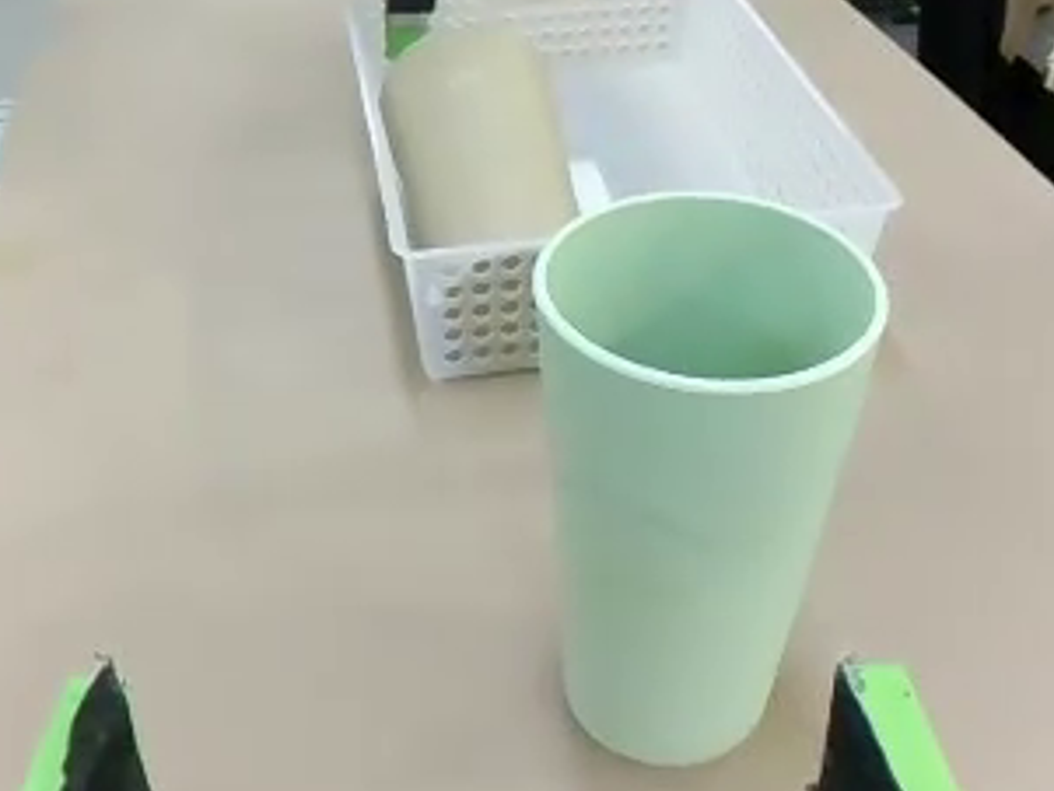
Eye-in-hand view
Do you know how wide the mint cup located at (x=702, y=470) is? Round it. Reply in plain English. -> Best guess: 7 cm.
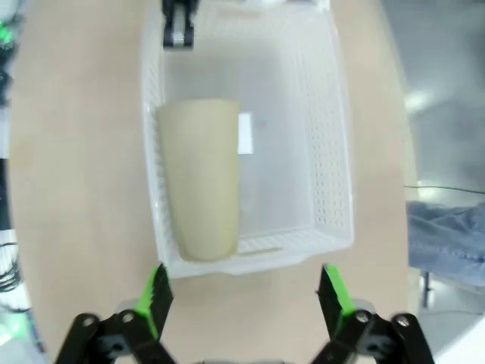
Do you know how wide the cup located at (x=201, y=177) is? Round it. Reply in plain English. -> Best guess: 7 cm.
